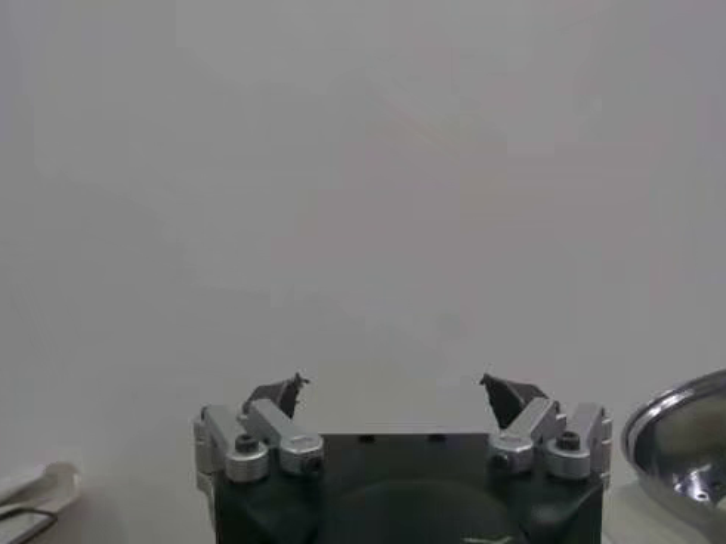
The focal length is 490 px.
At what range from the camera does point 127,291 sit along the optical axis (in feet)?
2.159

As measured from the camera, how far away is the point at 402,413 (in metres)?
0.640

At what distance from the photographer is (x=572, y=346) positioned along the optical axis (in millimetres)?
621

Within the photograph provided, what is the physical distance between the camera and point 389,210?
62.9cm

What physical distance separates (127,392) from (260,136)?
1.281 feet

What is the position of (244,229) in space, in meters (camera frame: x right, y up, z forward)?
(-0.156, 0.055, 0.643)

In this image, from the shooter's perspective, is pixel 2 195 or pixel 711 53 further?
pixel 2 195

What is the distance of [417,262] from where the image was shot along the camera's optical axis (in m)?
0.630

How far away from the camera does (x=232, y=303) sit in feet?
2.127

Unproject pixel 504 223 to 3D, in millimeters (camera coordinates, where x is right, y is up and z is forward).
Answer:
(182, 61, 620)

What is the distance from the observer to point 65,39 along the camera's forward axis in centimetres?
64.5

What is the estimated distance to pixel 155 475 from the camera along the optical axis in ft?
2.186

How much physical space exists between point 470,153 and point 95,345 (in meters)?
0.566

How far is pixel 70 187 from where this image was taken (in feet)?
2.157

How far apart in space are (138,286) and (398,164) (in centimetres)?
38.4

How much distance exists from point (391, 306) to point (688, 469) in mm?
353

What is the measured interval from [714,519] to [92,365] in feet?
2.283

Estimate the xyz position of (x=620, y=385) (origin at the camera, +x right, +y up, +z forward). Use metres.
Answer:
(0.332, -0.146, 0.620)

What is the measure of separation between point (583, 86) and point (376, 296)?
1.224 feet
